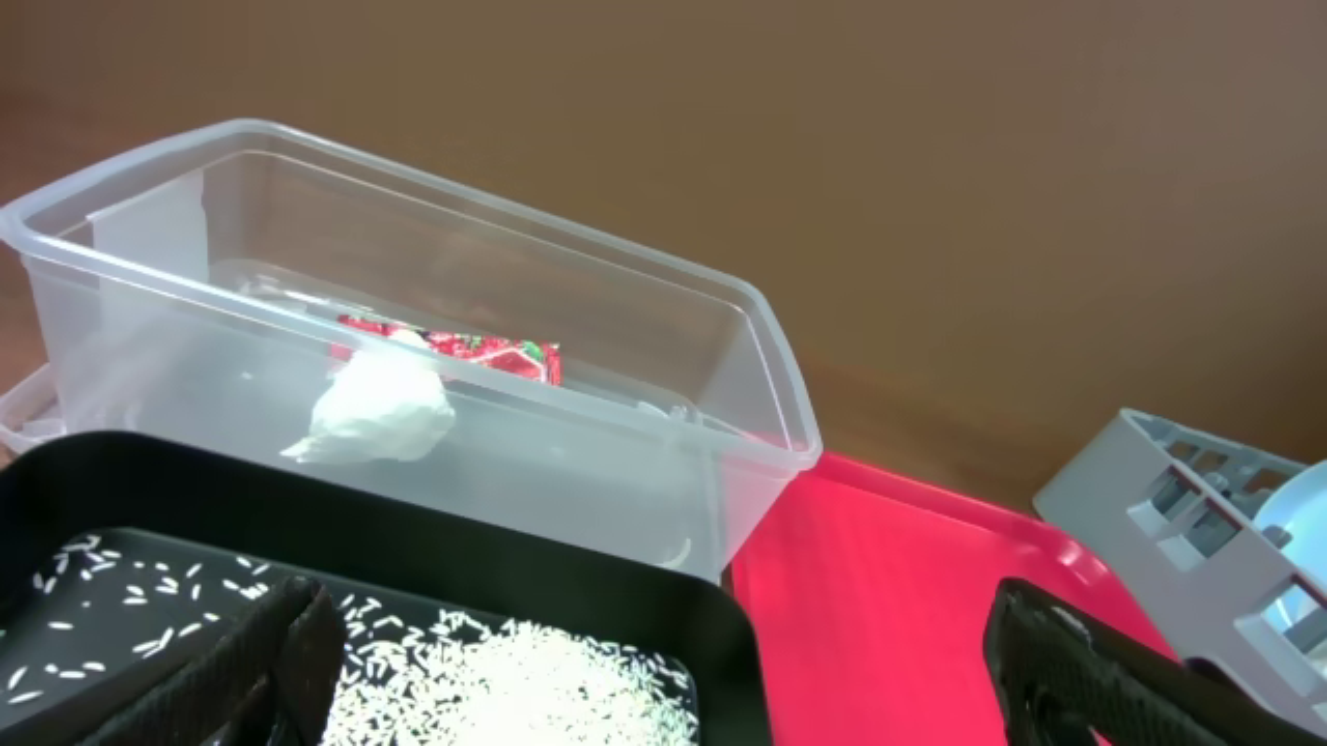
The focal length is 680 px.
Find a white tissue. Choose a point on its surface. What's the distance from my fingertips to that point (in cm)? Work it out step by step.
Where the fingertips would meet: pixel (658, 613), depth ≈ 9.5 cm
White tissue: pixel (384, 415), depth ≈ 25.7 cm
Forward = object depth - fingertip depth = 25.7 - 9.5 = 16.2 cm
Right of the fingertips ≈ -10.7 cm
Down from the fingertips ≈ -1.8 cm
Total distance = √(forward² + right² + down²) = √(16.2² + (-10.7)² + (-1.8)²) = 19.5 cm
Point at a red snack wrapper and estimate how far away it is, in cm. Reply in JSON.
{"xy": [542, 353], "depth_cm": 42.8}
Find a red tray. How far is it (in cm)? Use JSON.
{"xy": [878, 556], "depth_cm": 41.1}
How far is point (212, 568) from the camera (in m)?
0.25
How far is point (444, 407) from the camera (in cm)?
25.4
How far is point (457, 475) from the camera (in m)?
0.27
